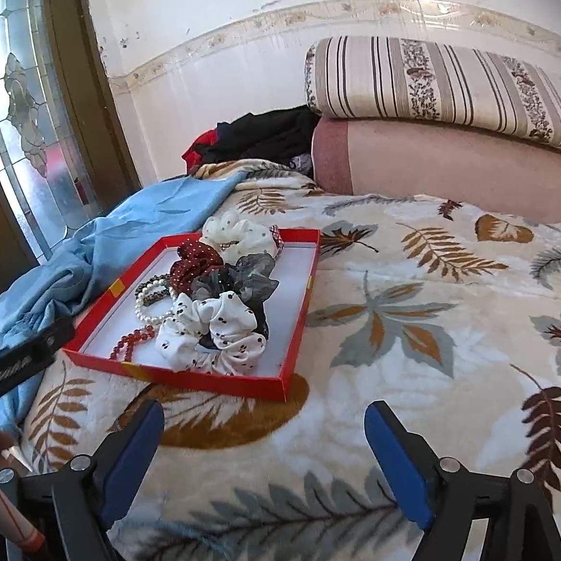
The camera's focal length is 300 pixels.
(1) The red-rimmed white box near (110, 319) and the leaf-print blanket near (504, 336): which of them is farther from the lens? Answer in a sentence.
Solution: Measured from the camera, the farther of the red-rimmed white box near (110, 319) and the leaf-print blanket near (504, 336) is the red-rimmed white box.
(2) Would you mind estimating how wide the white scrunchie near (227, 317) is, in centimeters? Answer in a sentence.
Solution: The real-world width of the white scrunchie near (227, 317) is close to 5.9 centimeters.
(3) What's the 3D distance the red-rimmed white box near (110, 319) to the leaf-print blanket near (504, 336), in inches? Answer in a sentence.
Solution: The estimated distance from the leaf-print blanket near (504, 336) to the red-rimmed white box near (110, 319) is 18.4 inches.
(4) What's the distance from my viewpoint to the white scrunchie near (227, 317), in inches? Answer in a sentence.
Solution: The range from the camera to the white scrunchie near (227, 317) is 8.6 inches.
